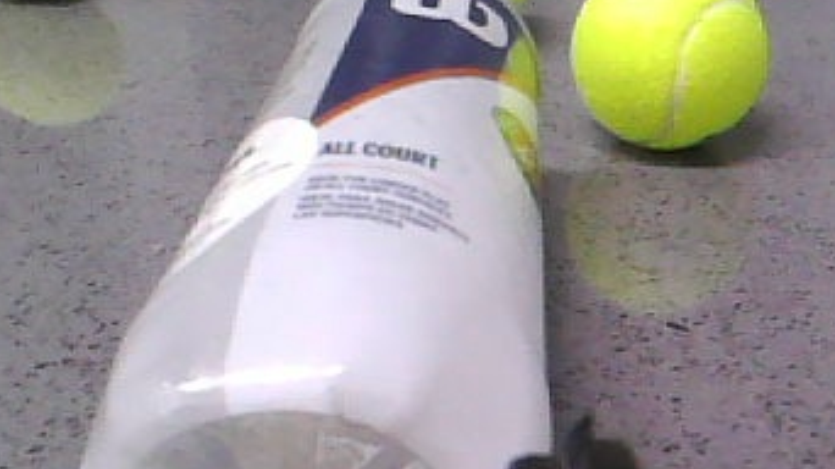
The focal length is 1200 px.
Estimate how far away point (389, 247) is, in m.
0.199
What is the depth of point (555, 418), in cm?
27.6
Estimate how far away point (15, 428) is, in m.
0.266
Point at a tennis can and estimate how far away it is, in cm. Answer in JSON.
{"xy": [343, 313], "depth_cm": 18.3}
